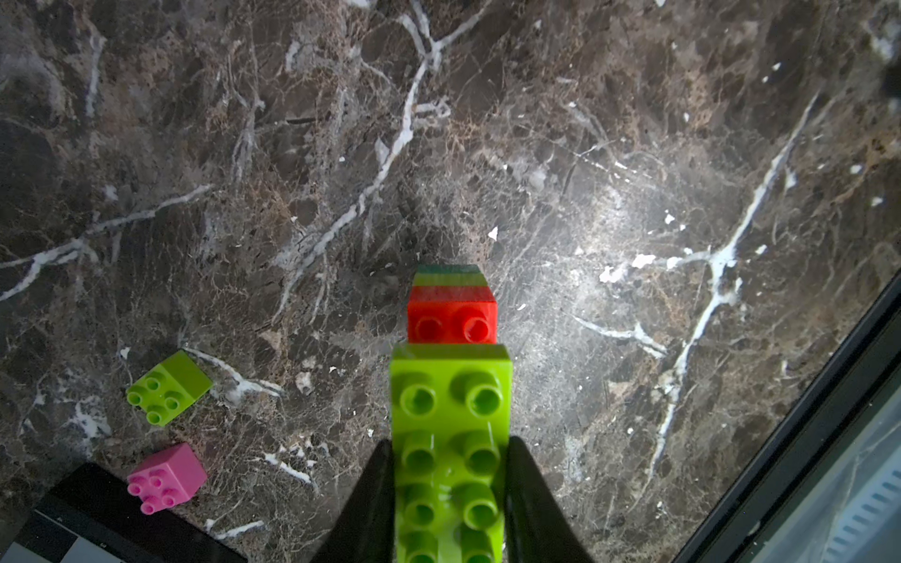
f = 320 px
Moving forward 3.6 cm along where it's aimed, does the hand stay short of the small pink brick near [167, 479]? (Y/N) Y
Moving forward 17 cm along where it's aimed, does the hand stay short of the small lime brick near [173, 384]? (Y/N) N
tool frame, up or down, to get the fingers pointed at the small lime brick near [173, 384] down
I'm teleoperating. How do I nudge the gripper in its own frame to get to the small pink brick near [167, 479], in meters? left 0.189 / down 0.128 / forward 0.071
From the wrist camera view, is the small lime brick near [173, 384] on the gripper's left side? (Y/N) Y
